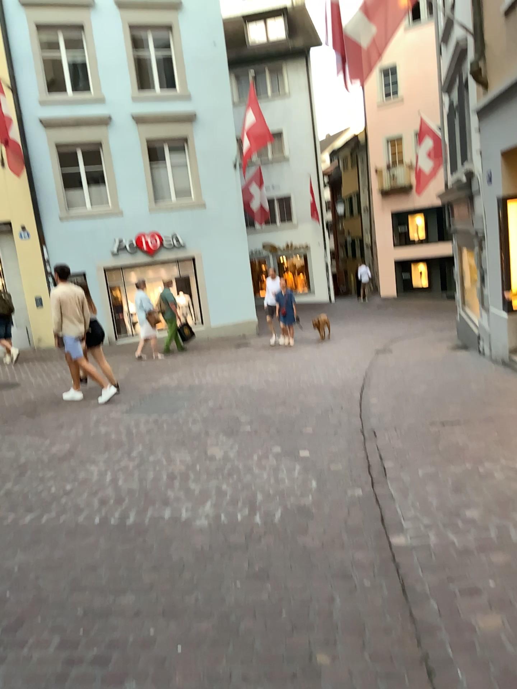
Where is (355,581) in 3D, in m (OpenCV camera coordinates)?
(0.45, 1.13, 2.65)

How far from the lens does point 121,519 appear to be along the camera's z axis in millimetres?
3461

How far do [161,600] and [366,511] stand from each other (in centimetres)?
138

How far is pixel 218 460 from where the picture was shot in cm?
453

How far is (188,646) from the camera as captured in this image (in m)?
2.23

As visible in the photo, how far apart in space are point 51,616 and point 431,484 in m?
2.40

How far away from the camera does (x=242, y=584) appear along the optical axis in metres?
2.67

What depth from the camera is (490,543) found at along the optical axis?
287cm

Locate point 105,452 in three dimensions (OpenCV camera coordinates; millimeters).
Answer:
(-1284, 973, 4836)

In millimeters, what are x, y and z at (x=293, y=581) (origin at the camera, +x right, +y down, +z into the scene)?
(169, 1141, 2674)

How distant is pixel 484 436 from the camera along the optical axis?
4605mm

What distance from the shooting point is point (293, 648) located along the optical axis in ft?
7.15

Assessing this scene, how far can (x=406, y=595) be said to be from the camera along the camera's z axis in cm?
250

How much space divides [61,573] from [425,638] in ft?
5.74

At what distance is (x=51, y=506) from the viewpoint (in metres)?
3.72
